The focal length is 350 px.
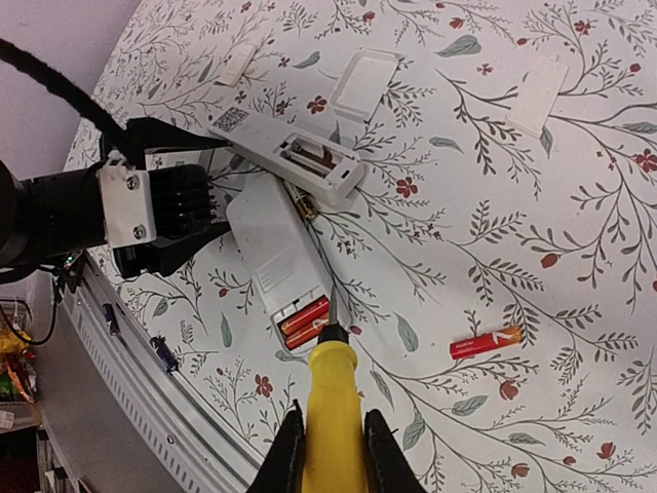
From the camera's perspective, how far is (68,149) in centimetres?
58.8

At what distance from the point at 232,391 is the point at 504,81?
1.041ft

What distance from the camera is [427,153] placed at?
21.9cm

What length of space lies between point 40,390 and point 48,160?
50.2 cm

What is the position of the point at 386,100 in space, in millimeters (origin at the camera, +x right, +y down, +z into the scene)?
(41, -104, 237)

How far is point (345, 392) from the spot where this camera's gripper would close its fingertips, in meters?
0.010

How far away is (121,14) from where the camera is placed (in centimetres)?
53.5

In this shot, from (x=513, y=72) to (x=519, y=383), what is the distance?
0.199m

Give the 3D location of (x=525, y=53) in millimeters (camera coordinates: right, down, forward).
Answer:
(134, -131, 191)

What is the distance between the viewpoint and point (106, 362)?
382 mm

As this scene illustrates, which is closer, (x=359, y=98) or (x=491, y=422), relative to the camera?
(x=491, y=422)

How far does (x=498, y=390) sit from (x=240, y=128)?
268 millimetres

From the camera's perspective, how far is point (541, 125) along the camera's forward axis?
7.22 inches

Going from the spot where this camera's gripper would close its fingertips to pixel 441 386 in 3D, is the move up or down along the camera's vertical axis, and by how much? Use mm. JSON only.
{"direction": "down", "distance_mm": 35}

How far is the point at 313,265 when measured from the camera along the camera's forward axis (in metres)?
0.232

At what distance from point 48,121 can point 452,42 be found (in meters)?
0.738

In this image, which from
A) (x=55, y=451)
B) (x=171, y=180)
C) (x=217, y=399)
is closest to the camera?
(x=171, y=180)

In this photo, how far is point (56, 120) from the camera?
1.767 feet

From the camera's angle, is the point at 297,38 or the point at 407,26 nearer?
the point at 407,26

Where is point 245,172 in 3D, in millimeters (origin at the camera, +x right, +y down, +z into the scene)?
(-73, -63, 293)

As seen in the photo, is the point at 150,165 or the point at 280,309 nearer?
the point at 280,309

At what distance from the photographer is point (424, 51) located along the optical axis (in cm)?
22.7

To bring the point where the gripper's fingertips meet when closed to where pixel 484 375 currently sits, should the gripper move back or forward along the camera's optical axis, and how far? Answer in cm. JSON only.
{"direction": "forward", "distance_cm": 9.2}

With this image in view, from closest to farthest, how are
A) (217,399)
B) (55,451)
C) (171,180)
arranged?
(171,180), (217,399), (55,451)

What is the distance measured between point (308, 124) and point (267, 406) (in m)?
0.226

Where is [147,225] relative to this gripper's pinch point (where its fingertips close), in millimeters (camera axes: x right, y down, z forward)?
(-91, -62, 62)

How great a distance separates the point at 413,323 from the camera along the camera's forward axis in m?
0.211
